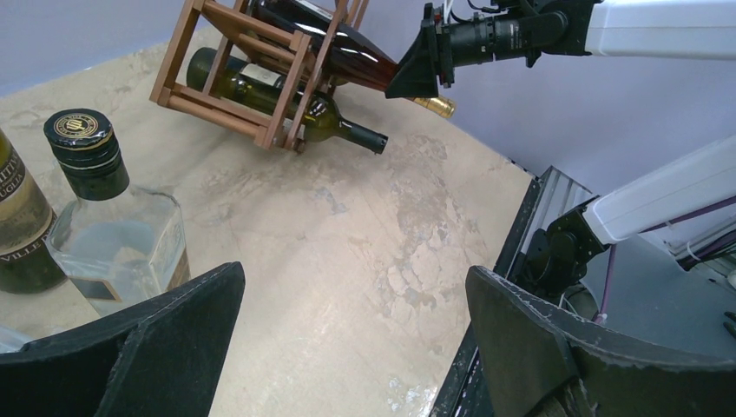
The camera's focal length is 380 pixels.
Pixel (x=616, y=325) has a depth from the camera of 58.0 centimeters.
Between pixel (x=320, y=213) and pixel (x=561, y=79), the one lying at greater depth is pixel (x=561, y=79).
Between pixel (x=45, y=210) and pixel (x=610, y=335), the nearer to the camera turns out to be pixel (x=610, y=335).
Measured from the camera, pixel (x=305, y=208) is 54.8 centimeters away.
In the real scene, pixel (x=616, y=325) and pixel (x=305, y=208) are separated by 51.3 centimeters, point to point.
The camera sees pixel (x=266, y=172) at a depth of 56.8 centimeters.
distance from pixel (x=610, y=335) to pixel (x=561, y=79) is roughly 71.4 centimeters
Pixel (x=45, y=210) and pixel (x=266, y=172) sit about 27.4 centimeters from each other.
